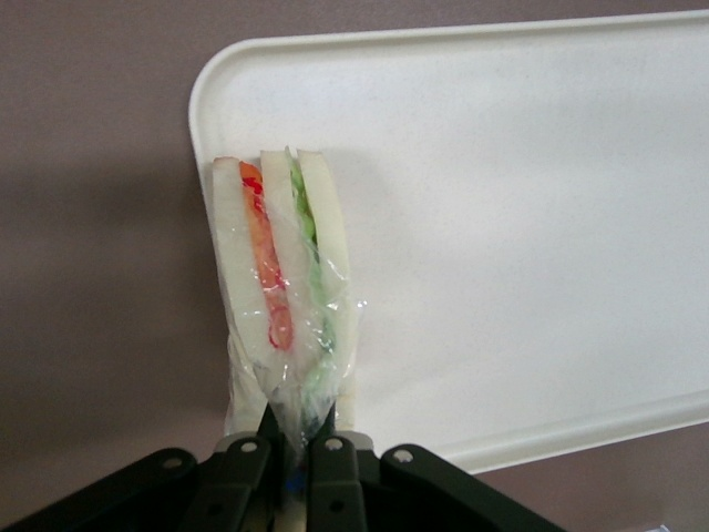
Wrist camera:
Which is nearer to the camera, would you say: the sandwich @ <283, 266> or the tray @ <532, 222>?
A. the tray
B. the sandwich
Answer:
B
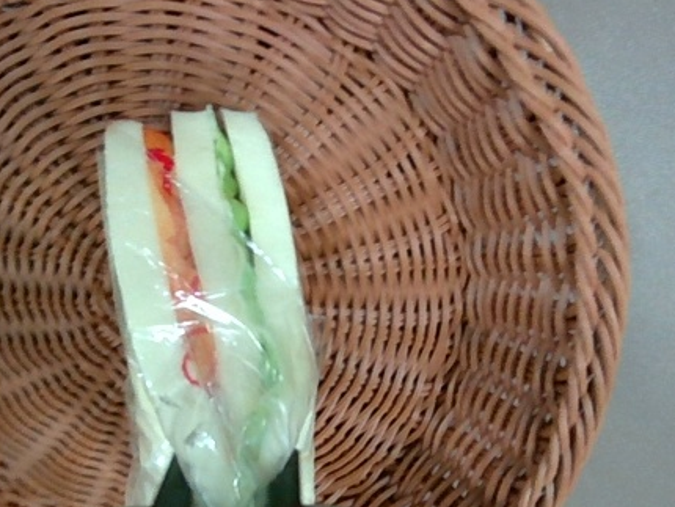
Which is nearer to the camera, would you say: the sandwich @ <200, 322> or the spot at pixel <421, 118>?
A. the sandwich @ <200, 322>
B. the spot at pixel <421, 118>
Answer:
A
